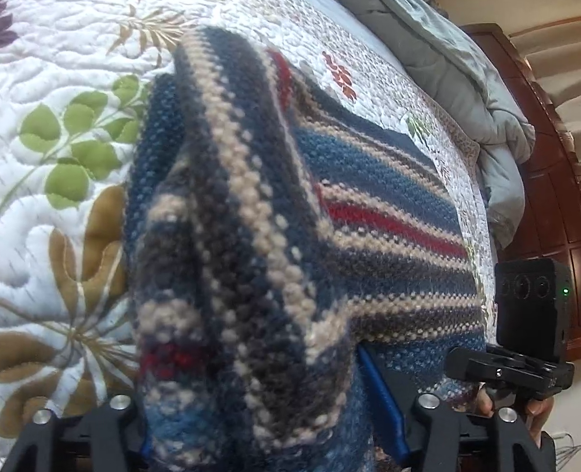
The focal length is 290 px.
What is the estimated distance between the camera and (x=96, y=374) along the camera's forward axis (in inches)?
3.09

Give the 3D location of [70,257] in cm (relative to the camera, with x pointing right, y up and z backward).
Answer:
(-8.1, -0.6, -8.5)

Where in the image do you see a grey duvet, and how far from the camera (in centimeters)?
(455, 69), 62.0 centimeters

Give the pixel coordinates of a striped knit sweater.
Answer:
[275, 249]

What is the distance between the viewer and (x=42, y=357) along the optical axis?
0.066 meters

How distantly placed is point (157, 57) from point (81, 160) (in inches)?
3.51

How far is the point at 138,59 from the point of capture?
0.131 meters

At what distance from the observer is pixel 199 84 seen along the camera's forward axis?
72 mm

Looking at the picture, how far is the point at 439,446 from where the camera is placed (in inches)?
1.97

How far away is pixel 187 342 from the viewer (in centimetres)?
6.1

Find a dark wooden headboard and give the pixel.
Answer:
(559, 211)

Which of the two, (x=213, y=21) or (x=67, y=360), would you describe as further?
(x=213, y=21)

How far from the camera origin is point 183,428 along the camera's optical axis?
55mm

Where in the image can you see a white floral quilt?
(14, 183)

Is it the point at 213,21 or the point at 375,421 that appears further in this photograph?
the point at 213,21

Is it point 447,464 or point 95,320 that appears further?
point 95,320

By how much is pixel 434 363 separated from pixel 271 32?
1.062ft

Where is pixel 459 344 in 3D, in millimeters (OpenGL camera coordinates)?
(108, -65, -152)

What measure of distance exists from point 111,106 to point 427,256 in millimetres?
179

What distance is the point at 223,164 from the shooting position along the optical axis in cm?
6.5
